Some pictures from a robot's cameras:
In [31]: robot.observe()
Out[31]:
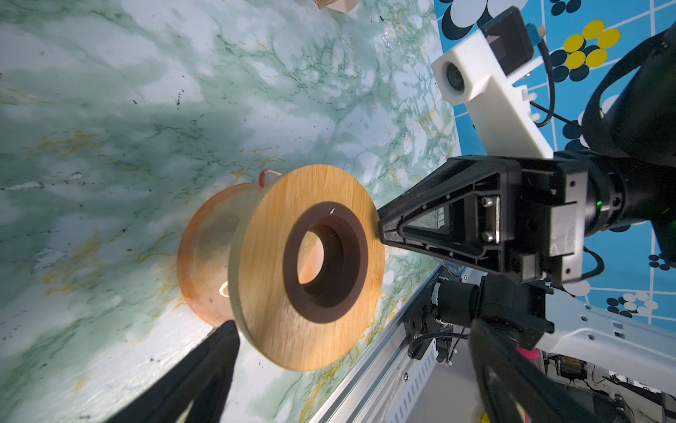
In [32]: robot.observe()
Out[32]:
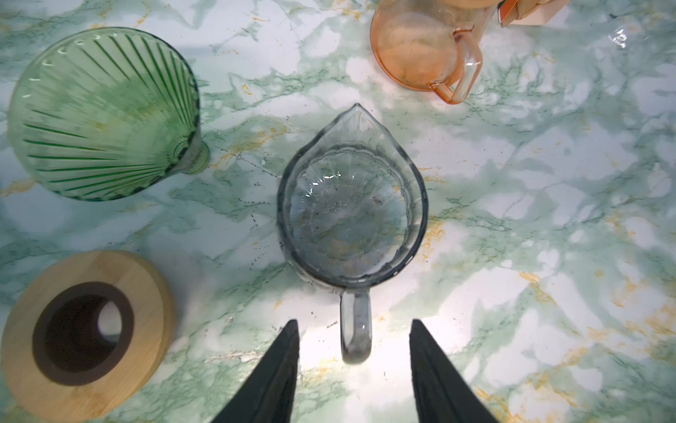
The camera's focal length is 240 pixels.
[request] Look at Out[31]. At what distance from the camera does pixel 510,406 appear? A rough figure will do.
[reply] Approximately 76 millimetres.
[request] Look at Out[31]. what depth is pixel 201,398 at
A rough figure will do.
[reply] Approximately 77 millimetres.
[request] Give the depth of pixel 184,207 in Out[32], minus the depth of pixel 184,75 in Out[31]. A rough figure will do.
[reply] 28 millimetres.
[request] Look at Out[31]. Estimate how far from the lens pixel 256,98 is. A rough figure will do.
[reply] Approximately 212 millimetres.
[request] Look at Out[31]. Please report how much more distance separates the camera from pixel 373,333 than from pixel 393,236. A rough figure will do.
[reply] Approximately 138 millimetres.
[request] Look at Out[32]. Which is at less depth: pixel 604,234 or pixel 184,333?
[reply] Pixel 184,333.
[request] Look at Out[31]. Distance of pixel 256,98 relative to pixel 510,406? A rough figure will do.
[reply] Approximately 242 millimetres.
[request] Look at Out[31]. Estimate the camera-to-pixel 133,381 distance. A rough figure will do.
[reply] Approximately 142 millimetres.
